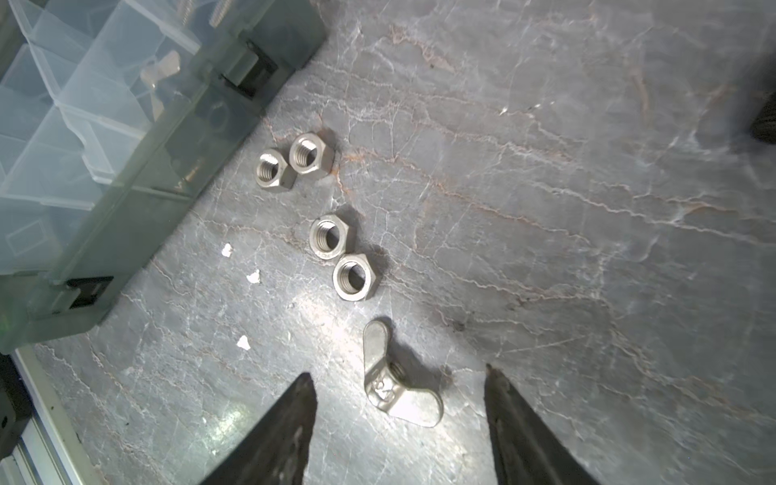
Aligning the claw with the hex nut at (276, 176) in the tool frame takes 7.3 cm left and 4.1 cm up.
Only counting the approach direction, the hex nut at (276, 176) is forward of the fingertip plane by 10.4 cm.
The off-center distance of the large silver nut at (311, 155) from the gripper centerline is 5.3 cm left.
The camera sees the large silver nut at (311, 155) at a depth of 17.5 cm.
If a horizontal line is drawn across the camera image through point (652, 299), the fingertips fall below it.
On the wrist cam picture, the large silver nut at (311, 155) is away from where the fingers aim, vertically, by 5.0 cm up.
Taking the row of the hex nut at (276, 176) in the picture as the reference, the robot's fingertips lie below it.
